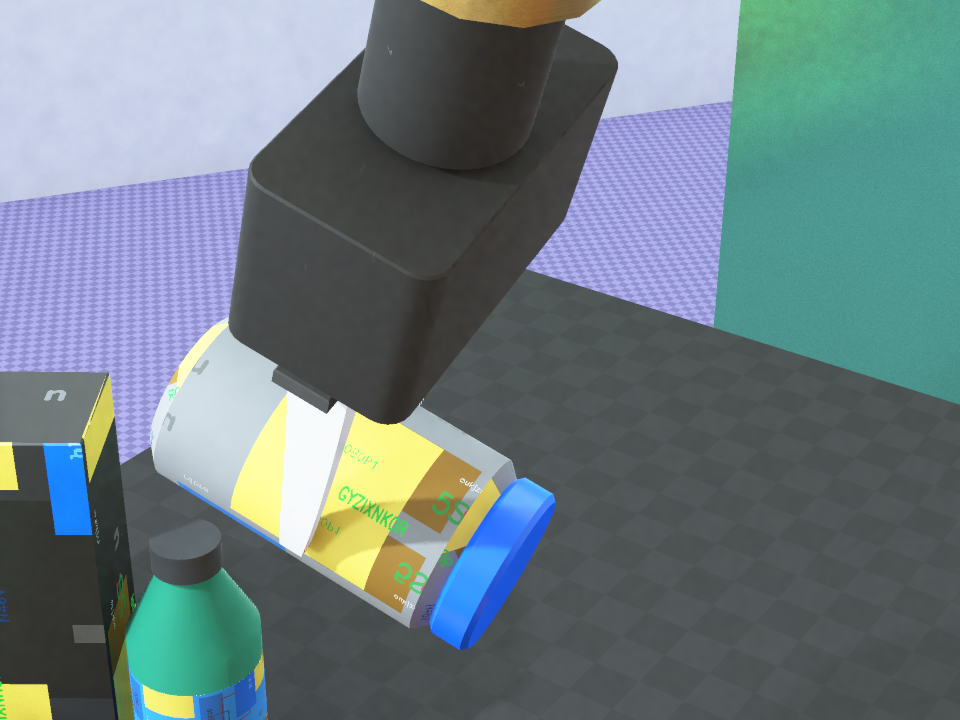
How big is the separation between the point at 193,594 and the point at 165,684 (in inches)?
1.62

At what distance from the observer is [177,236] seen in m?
3.20

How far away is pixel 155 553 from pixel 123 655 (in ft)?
0.26

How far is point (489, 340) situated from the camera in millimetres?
1190

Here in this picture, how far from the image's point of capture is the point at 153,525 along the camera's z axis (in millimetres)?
993

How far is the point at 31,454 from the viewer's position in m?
0.69

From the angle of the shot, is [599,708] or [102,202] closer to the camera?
[599,708]

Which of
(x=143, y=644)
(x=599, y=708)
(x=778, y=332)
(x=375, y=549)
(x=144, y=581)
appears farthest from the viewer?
(x=778, y=332)

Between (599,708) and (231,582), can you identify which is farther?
(599,708)

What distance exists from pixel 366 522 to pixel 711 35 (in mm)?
3310

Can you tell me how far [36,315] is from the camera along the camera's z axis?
2.92 metres

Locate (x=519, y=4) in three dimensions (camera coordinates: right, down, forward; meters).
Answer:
(0.009, -0.079, 0.385)

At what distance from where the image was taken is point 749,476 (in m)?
1.04

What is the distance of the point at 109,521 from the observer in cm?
73.8

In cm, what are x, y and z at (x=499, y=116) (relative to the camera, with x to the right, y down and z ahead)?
(0.5, -6.0, 42.8)

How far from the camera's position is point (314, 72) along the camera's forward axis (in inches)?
135.45

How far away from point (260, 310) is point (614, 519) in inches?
22.36

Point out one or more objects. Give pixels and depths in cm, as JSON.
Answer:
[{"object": "bottle", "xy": [194, 633], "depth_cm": 72.2}]
